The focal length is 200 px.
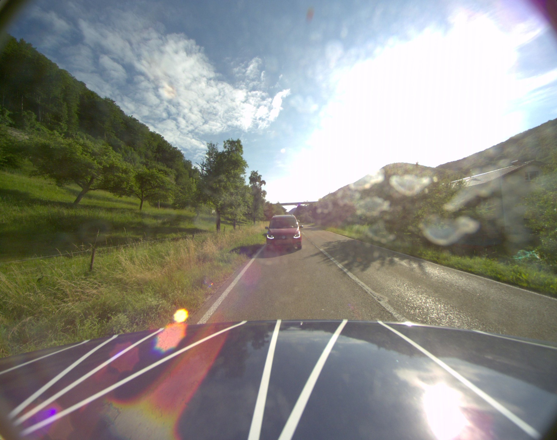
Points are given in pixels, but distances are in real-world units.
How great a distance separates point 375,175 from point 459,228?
29.6ft

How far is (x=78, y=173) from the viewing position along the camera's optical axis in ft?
51.6

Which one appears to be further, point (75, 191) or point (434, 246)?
point (75, 191)

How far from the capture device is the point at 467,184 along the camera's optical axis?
23473mm

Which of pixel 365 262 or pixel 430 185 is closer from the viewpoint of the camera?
pixel 365 262

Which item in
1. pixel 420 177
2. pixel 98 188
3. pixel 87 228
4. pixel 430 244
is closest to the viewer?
pixel 87 228

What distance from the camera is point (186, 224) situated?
67.7ft

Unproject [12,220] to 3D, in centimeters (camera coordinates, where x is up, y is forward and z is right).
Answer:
(9, 1044, -1423)

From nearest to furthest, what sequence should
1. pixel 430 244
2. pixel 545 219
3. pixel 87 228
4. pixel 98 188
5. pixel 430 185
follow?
pixel 545 219, pixel 87 228, pixel 430 185, pixel 98 188, pixel 430 244

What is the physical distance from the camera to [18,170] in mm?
35741

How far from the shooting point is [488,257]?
13.7 metres

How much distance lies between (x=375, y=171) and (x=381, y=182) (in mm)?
2554

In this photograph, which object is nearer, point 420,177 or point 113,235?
point 113,235

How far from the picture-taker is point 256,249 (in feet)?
35.2

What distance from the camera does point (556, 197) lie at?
244 inches

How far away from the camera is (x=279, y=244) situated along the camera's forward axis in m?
9.33

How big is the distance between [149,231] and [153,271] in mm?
10197

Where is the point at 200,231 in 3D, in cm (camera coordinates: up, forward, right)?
(-89, 1896, -767)

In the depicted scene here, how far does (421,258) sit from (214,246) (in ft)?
31.7

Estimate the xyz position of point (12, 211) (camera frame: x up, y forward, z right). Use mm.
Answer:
(642, 11664, -15924)

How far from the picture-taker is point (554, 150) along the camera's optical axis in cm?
1409

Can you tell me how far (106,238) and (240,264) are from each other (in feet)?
32.9

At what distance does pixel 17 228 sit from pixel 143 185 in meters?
13.5
